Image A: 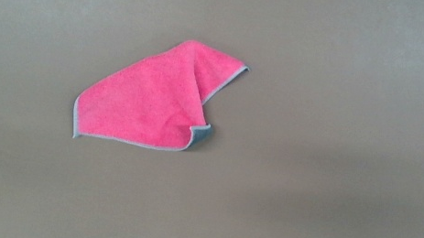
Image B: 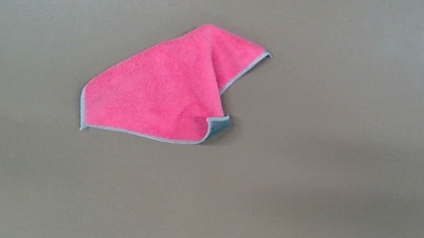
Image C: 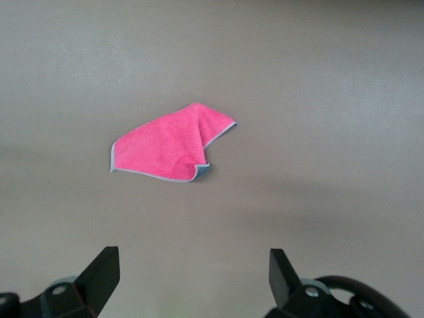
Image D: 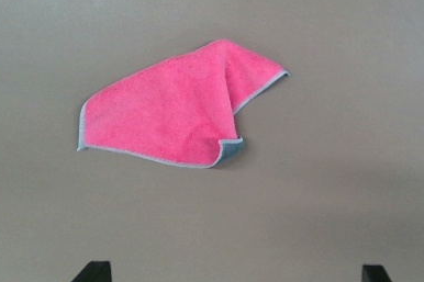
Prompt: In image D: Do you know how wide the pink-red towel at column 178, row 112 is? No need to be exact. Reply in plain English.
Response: Maybe 6 inches.

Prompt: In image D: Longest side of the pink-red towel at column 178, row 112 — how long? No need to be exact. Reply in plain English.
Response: Best guess, 11 inches.

